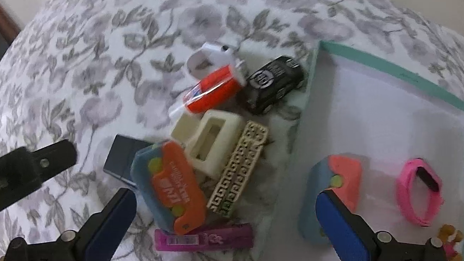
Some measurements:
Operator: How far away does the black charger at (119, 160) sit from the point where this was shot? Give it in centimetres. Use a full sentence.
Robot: The distance from the camera to the black charger at (119, 160) is 17.0 cm.
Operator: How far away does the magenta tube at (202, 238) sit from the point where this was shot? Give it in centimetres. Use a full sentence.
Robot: The distance from the camera to the magenta tube at (202, 238) is 15.2 cm.
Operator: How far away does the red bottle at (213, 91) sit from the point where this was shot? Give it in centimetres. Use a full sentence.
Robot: The distance from the camera to the red bottle at (213, 91) is 17.6 cm.
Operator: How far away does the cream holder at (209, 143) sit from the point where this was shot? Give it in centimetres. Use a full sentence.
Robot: The distance from the camera to the cream holder at (209, 143) is 17.3 cm.
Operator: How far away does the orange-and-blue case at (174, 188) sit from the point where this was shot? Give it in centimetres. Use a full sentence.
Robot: The distance from the camera to the orange-and-blue case at (174, 188) is 14.5 cm.
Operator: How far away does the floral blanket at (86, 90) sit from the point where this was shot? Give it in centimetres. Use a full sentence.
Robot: The distance from the camera to the floral blanket at (86, 90) is 24.7 cm.
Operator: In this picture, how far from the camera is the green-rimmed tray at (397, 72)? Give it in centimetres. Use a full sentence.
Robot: The green-rimmed tray at (397, 72) has a depth from the camera of 17.1 cm.
